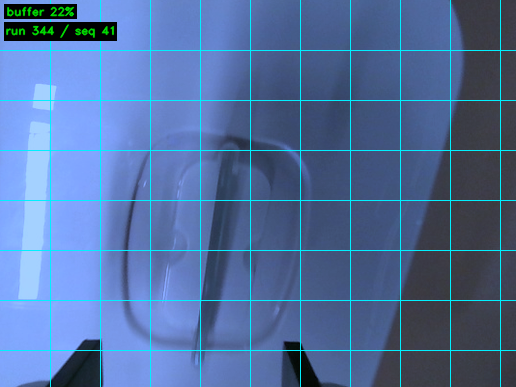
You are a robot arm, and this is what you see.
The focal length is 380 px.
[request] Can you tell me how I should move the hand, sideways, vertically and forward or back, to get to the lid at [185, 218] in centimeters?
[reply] From the current fingertip position, the lid at [185, 218] is reached by moving 0.9 cm to the left, 5.4 cm up and 6.6 cm forward.
